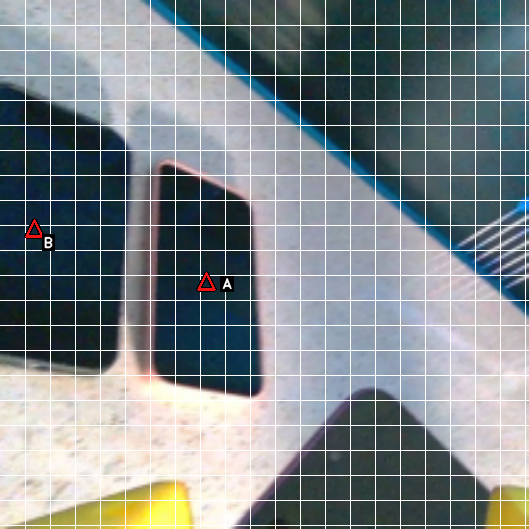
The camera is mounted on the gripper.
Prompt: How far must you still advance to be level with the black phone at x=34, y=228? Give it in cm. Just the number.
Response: 17.0

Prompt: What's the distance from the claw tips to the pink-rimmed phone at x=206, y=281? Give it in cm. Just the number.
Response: 23.5

